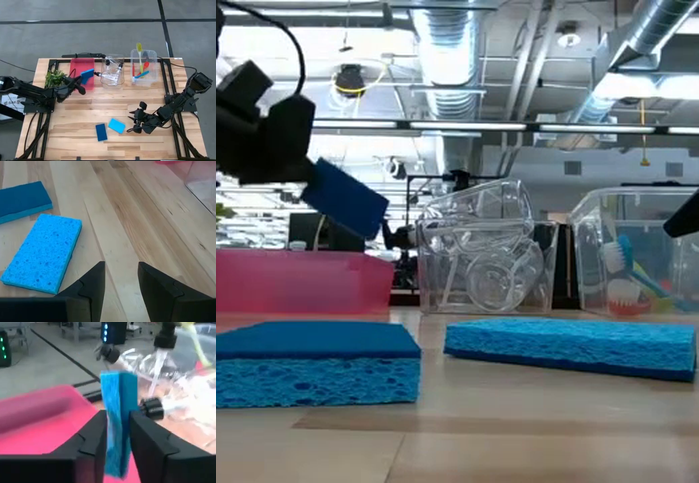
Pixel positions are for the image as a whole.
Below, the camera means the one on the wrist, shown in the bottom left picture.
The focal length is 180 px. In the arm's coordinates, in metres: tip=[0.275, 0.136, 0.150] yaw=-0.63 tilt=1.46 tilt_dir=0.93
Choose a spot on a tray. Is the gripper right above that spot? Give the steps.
Tray: pixel (5, 426)
Where the gripper would land: (119, 419)
Gap right in the picture ≈ -0.163 m
Gap up in the picture ≈ 0.154 m (measured in the arm's xy plane; from this camera angle, the point appears below the landing spot)
Picture right, in the arm's axes = (cos(yaw), sin(yaw)) = (cos(-0.63), sin(-0.63)) = (0.808, -0.589)
Picture up, in the arm's axes = (-sin(yaw), cos(yaw)) = (0.589, 0.808)
Move = gap right * picture right + gap up * picture up = -0.163 * (0.808, -0.589) + 0.154 * (0.589, 0.808) = (-0.041, 0.220) m
Goal = tip + move = (0.275, 0.136) + (-0.041, 0.220) = (0.234, 0.356) m
Length of the move = sqrt((-0.041)^2 + 0.220^2) = 0.224 m
Lined up (within 0.02 m)? 0.224 >= 0.02, so no
